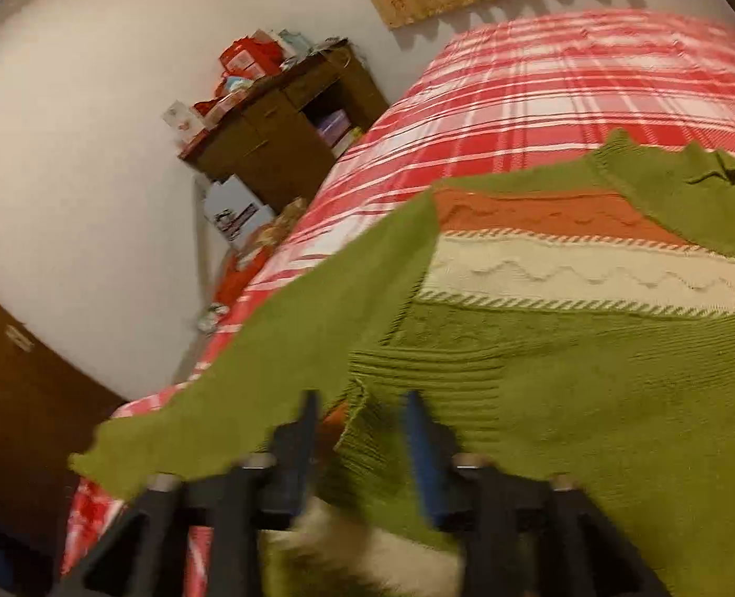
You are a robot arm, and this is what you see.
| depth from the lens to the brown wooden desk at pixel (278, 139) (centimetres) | 125.4 |
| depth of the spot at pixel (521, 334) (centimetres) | 11.5 |
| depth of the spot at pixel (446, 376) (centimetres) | 11.8 |
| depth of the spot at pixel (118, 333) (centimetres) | 114.7 |
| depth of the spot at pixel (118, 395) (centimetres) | 104.5 |
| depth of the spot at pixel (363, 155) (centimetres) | 33.9 |
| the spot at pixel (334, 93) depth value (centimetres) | 157.8 |
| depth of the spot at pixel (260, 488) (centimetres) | 6.6 |
